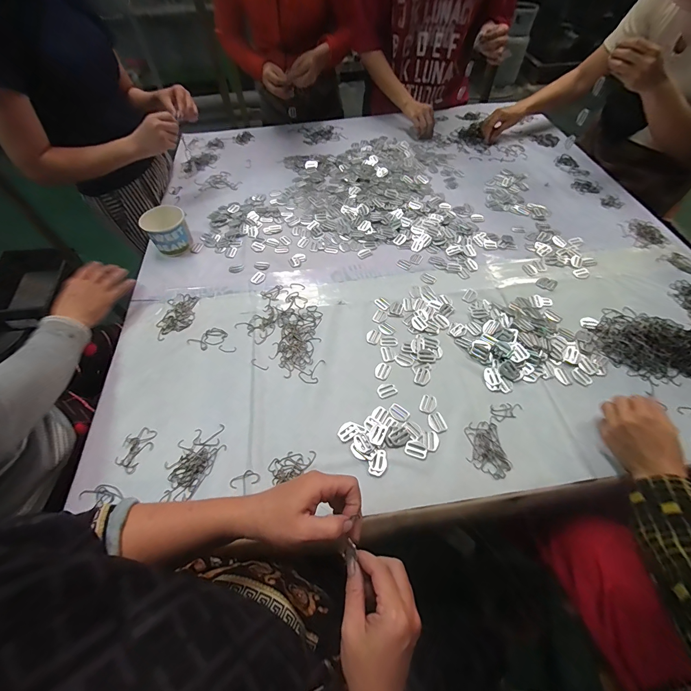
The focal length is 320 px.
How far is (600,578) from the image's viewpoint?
467 millimetres

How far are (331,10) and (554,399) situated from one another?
51.69 inches

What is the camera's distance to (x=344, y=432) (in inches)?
19.94

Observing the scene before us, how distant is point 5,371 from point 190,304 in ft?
0.977

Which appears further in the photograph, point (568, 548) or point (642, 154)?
point (642, 154)

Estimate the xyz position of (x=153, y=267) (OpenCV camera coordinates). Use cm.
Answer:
(-44.1, -18.0, 74.2)

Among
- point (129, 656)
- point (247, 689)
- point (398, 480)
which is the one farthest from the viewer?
point (398, 480)

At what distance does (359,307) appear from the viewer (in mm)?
652

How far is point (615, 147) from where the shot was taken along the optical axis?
102.6 cm

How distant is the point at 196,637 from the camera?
228 mm

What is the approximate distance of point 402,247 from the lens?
752 mm

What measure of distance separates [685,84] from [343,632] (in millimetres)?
1349

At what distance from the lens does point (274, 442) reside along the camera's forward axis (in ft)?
1.647

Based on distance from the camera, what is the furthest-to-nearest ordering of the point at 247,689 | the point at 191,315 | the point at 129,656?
the point at 191,315 > the point at 247,689 > the point at 129,656

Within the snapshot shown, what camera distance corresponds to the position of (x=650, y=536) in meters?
0.377

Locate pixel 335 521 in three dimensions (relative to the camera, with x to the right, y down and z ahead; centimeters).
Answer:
(-1.0, 16.9, 31.1)

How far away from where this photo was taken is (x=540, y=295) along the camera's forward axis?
65.2 centimetres

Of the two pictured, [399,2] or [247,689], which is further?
[399,2]

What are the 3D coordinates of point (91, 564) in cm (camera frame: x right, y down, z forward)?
(-16.3, 14.0, 20.8)

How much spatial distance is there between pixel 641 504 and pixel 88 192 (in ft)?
4.013

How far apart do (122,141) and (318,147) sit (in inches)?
21.56

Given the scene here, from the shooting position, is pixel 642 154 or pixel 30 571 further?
pixel 642 154

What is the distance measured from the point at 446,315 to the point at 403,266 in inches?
6.36
